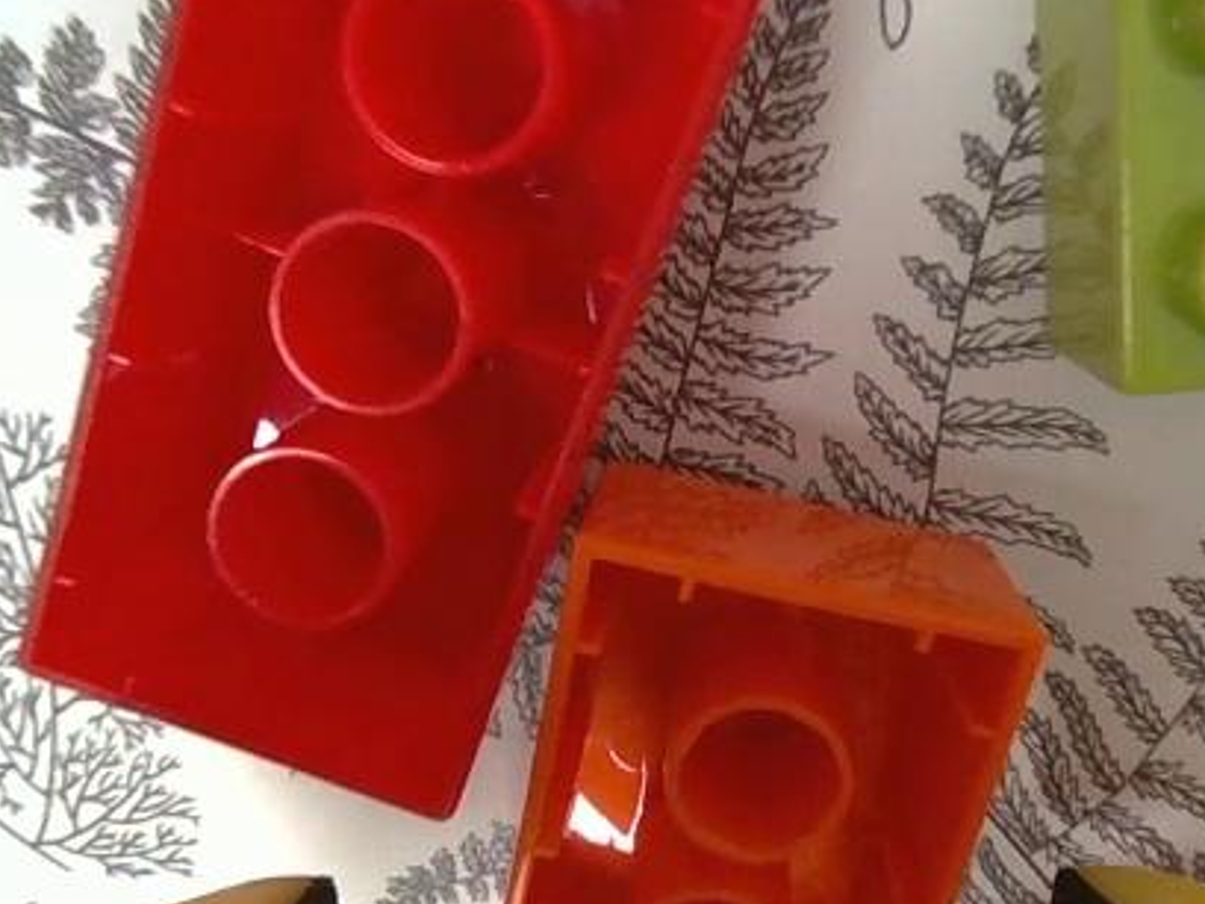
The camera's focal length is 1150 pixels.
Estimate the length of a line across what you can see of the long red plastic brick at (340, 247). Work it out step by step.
Actual size ≈ 3.1 cm
Opposite edges: (142, 174), (620, 351)
Size in the image = sqrt((620 - 142)^2 + (351 - 174)^2) = 510 px
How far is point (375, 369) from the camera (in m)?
0.074
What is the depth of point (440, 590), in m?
0.079
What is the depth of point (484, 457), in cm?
8.0
